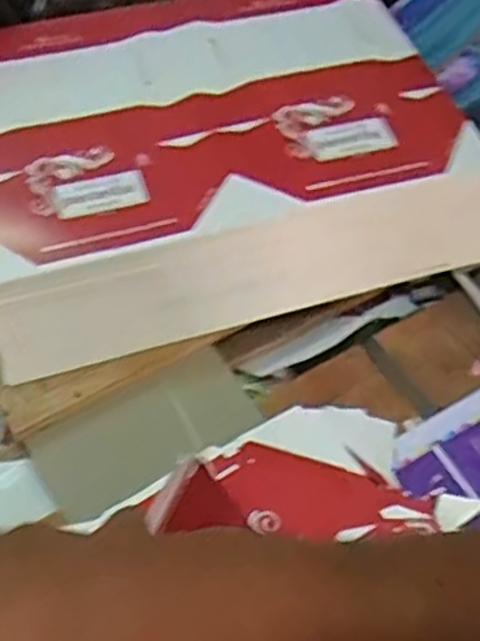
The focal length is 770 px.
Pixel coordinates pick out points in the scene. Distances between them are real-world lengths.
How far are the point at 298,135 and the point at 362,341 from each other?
9.26 inches

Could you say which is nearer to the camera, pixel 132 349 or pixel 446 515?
pixel 446 515

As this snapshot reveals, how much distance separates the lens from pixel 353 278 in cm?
83.5

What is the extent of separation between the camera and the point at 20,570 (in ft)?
0.715

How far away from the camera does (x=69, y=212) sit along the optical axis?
2.550 ft

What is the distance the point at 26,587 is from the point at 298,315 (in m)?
0.651

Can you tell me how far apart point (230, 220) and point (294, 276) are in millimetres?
102

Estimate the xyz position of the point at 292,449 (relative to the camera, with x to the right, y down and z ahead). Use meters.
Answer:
(0.048, 0.118, 0.702)

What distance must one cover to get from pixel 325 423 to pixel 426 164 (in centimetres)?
30.6

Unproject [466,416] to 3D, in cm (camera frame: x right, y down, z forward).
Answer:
(23.4, 10.0, 80.2)

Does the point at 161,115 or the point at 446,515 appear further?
the point at 161,115

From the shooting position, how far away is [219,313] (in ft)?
2.622

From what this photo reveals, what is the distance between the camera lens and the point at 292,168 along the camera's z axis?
796 mm

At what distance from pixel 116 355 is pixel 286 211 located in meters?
0.223

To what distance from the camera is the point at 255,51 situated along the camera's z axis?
0.979 metres

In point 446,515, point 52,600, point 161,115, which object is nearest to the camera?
point 52,600

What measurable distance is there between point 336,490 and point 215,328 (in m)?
0.218

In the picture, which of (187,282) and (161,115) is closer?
(187,282)

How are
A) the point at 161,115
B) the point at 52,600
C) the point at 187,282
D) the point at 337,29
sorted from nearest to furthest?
the point at 52,600 < the point at 187,282 < the point at 161,115 < the point at 337,29

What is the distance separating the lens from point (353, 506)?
673mm

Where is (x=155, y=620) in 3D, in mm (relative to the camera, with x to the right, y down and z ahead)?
(-24, 86, 215)

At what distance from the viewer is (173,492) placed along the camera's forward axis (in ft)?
1.254

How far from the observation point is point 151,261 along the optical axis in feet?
2.424
